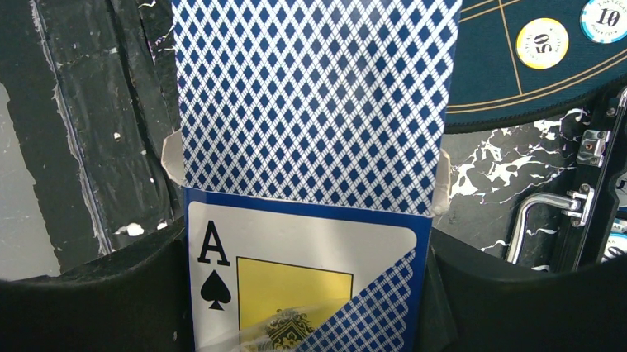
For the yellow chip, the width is 4.1cm.
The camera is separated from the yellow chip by 28.7cm.
